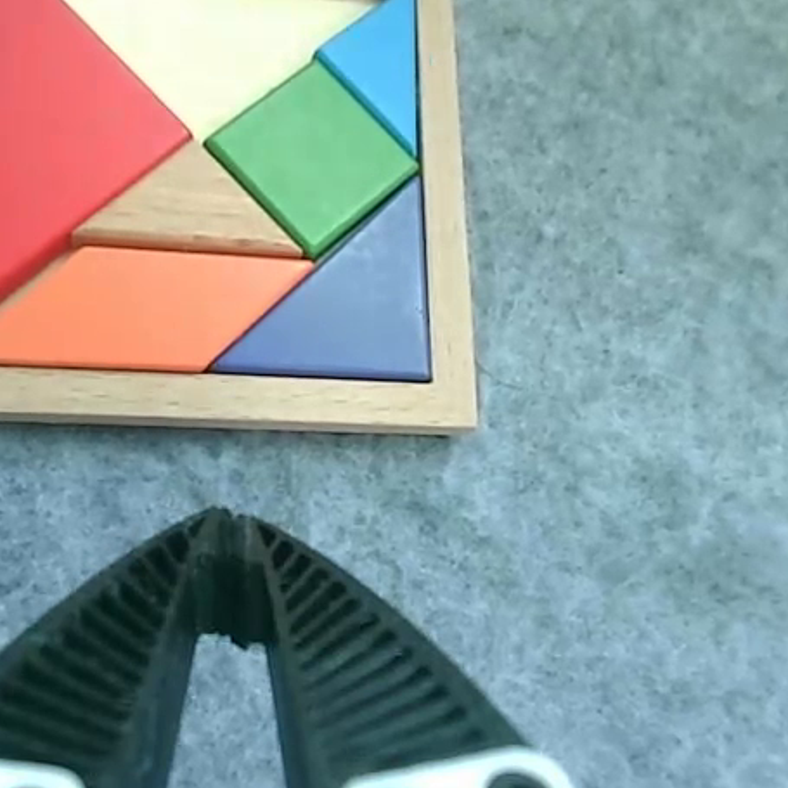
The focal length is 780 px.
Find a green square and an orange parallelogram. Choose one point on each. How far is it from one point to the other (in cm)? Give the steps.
Green square: pixel (314, 155), depth ≈ 17.8 cm
Orange parallelogram: pixel (132, 307), depth ≈ 16.3 cm
Difference in the image plane ≈ 5.3 cm
Depth difference = 17.8 − 16.3 = 1.5 cm
Total distance = √(difference in the image plane² + depth difference²) = √(5.3² + 1.5²) = 5.5 cm
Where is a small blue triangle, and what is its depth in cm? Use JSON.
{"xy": [383, 64], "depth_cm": 18.7}
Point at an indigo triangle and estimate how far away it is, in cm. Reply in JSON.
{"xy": [350, 297], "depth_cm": 17.3}
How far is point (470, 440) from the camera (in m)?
0.180
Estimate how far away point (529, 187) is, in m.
0.199
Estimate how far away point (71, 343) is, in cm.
15.9
